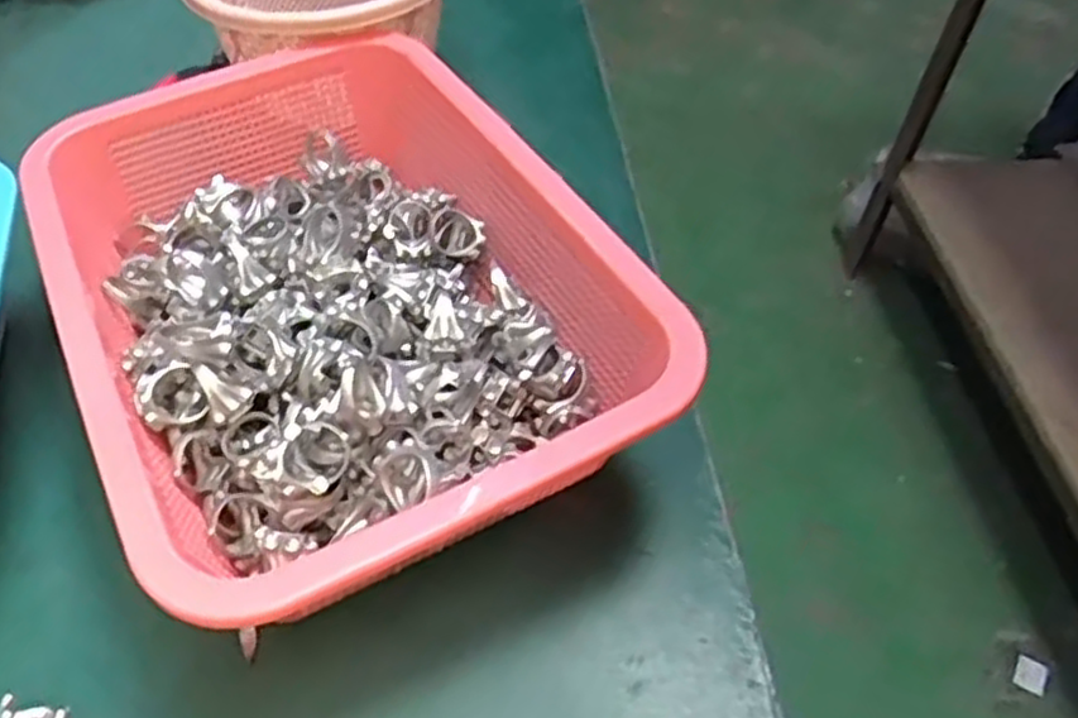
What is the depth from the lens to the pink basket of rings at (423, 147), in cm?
36.2
